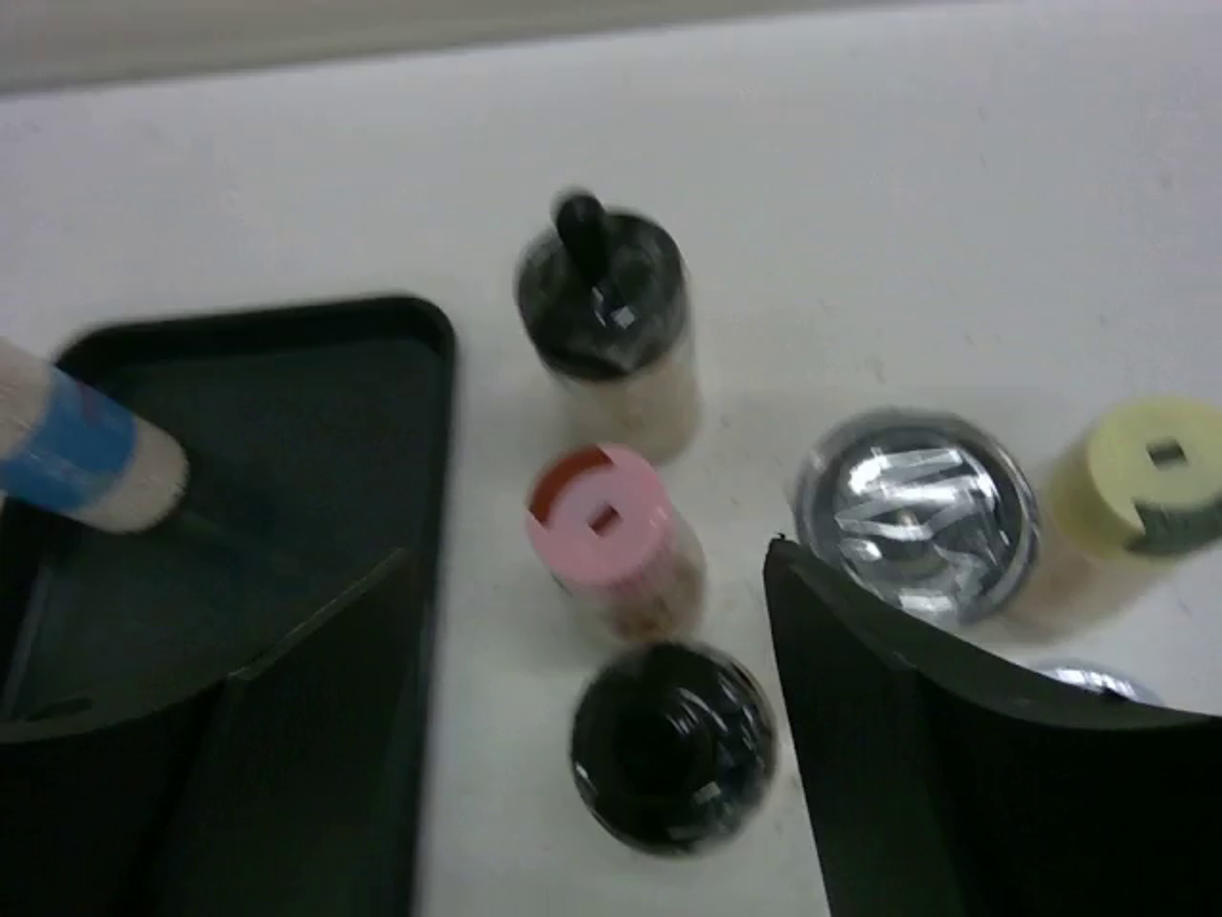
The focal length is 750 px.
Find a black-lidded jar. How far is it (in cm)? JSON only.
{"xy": [604, 310], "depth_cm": 26.7}
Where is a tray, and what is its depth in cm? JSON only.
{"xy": [308, 411], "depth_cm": 41.5}
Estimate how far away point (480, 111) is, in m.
0.486
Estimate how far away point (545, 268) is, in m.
0.277
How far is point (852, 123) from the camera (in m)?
0.430
